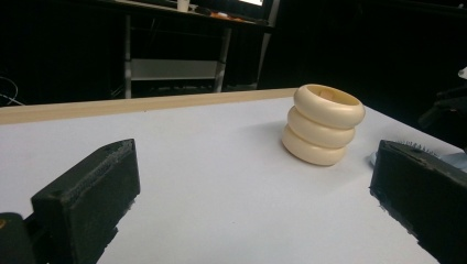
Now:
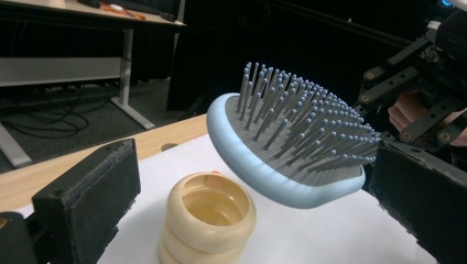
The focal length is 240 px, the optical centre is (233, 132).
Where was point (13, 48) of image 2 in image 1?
[145, 52]
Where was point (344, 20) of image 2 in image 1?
[453, 6]
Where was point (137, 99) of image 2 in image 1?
hidden
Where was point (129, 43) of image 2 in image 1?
[225, 48]
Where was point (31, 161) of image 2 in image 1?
hidden
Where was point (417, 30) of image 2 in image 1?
out of view
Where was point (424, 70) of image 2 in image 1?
out of view
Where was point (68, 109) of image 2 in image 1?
hidden
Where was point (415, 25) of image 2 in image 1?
out of view
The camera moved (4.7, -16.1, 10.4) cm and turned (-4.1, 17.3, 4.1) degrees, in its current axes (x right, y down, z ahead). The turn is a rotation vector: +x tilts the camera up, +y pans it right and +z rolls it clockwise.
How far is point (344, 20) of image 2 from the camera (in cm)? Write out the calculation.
Match in image 1: (453, 6)
Lens distortion: small
Without the rotation = (453, 6) rotated by (4.1, -17.3, -4.1) degrees = (343, -2)
Shift in y = -2 - 20 = -22 px
Pixels from centre = -2 - 132 = -134 px
Depth = (focal length * move down - pixels from centre * move ahead) / shift = (240 * (-16.1) - (-134) * 10.4) / (-22) = (-3864 - (-1393.6)) / (-22) = -2470.4 / (-22) = 112.3 cm
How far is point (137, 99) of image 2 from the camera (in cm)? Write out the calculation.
Match in image 1: hidden, so can't triangulate
Estimated depth ~ 199.2 cm
